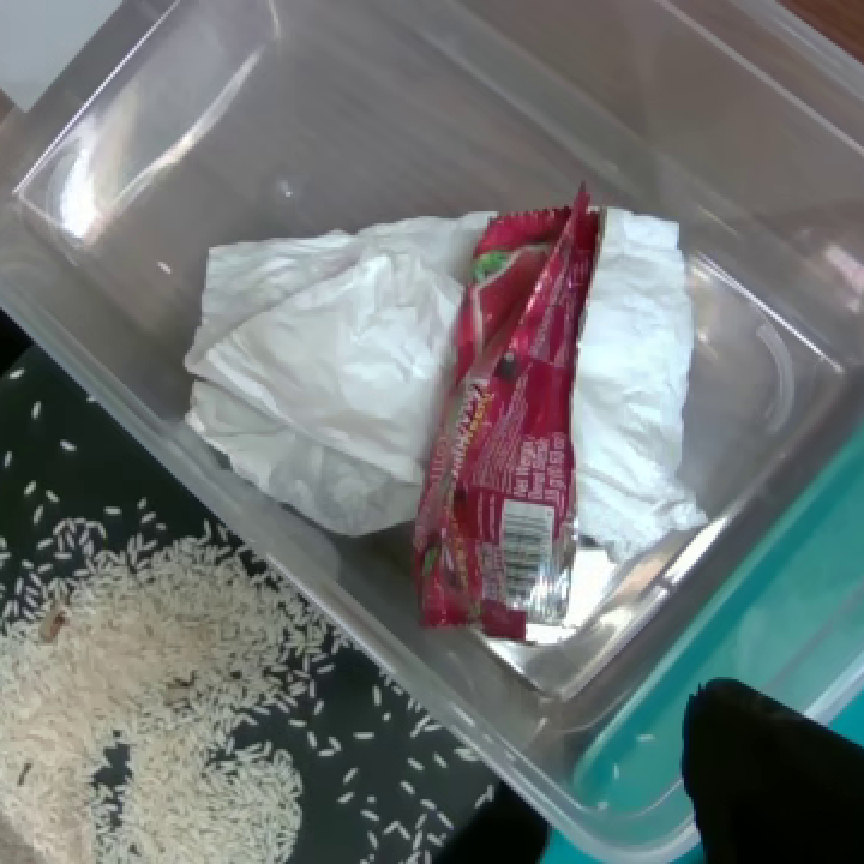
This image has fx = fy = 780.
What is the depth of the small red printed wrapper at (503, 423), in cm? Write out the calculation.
Actual size ≈ 13.0 cm
Endpoints: (486, 633), (520, 214)
Size in pixels = √((520 − 486)² + (633 − 214)²) = 420 px
Depth = focal length × actual size ÷ size in pixels = 780 × 13.0 ÷ 420 = 24.1 cm
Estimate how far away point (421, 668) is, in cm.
19.3
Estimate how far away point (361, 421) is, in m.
0.237
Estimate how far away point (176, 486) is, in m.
0.302
